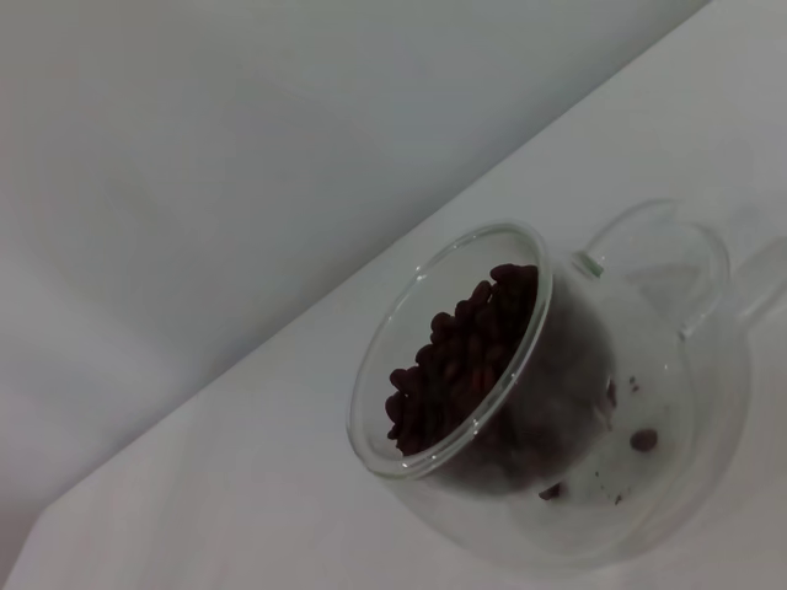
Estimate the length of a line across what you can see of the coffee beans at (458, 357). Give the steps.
Actual size ≈ 6.7 cm
Opposite edges: (396, 441), (527, 267)
Size in pixels = sqrt((527 - 396)^2 + (441 - 267)^2) = 218 px
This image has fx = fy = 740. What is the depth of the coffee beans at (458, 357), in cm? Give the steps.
Distance from the camera = focal length * actual size / size in pixels = 740 * 6.7 / 218 = 22.7 cm
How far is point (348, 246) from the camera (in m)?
0.506
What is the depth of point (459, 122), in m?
0.432
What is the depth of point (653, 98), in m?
0.333
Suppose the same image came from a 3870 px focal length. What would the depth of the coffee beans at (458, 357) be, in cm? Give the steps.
Distance from the camera = focal length * actual size / size in pixels = 3870 * 6.7 / 218 = 118.9 cm
